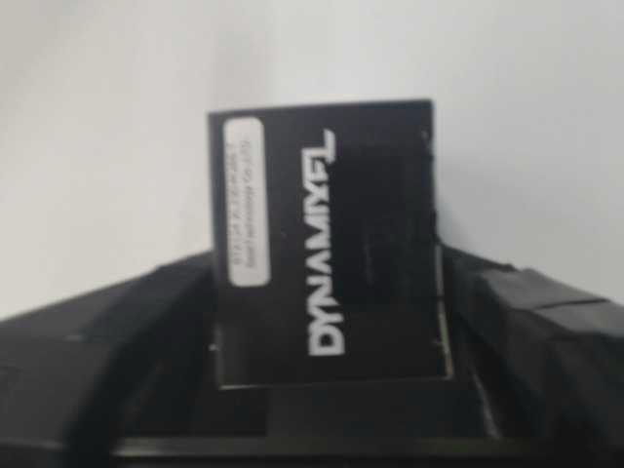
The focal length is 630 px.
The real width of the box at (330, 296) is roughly 1.8 inches.
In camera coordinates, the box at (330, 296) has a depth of 5.2 inches.
